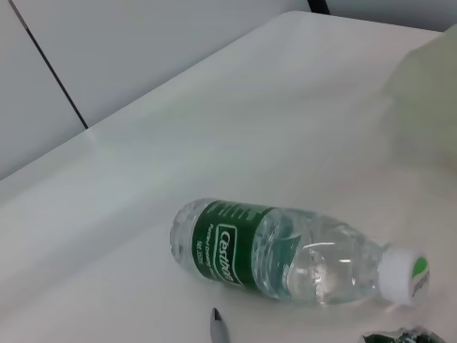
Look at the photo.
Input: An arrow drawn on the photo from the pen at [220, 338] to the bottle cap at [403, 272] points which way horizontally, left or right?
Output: right
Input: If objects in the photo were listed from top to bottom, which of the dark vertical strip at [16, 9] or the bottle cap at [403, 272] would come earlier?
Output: the dark vertical strip
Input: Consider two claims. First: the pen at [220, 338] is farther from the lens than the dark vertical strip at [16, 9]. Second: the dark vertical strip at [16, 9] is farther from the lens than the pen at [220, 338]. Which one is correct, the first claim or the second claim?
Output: the second claim
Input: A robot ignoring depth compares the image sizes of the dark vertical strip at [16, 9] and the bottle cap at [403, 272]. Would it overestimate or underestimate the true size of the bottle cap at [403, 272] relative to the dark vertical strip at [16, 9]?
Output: overestimate
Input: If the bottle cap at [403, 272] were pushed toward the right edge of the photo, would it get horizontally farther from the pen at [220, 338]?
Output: yes
